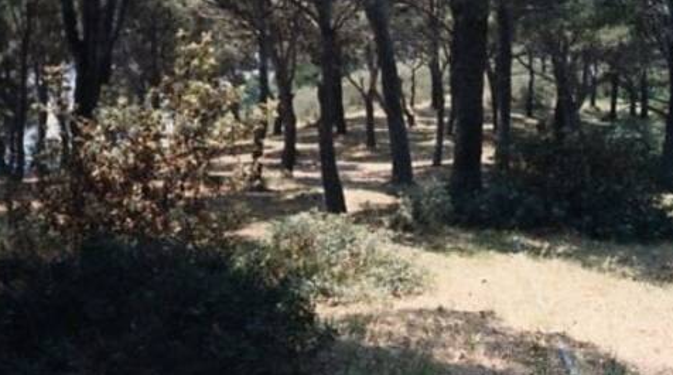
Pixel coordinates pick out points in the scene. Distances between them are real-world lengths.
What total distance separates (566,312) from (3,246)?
13.7 feet

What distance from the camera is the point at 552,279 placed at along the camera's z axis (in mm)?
8244

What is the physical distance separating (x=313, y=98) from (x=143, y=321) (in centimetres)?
3232

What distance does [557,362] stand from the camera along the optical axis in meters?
5.32

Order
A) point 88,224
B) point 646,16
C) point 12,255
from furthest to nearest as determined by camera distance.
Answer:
point 646,16, point 88,224, point 12,255

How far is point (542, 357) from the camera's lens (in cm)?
544

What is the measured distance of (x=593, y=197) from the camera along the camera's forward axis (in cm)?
1170

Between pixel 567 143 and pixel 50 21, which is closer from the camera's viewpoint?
pixel 567 143

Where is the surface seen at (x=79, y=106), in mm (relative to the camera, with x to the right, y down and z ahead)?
(-2927, -920, 10014)

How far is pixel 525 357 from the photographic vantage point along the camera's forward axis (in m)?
5.46

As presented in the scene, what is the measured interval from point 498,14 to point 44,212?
10655mm

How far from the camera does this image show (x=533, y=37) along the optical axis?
22696mm

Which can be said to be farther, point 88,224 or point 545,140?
point 545,140

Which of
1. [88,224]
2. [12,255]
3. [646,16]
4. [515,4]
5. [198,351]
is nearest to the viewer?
[198,351]

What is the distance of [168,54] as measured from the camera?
24.5 meters

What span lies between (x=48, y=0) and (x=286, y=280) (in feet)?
61.7

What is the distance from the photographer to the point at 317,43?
18.3 metres

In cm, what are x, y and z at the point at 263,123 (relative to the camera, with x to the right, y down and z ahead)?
(-62, -54, 743)

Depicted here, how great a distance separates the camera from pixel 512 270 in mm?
8567

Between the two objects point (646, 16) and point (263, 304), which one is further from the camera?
point (646, 16)

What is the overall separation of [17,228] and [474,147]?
25.0 feet

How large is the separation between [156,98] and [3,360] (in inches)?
149

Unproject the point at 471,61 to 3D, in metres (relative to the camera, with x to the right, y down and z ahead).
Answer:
(1.88, -1.75, 12.16)
